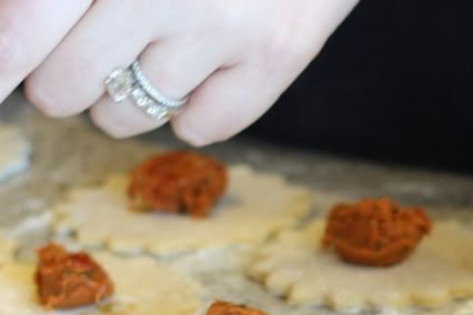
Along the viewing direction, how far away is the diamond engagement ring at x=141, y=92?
Depth: 0.532 metres.
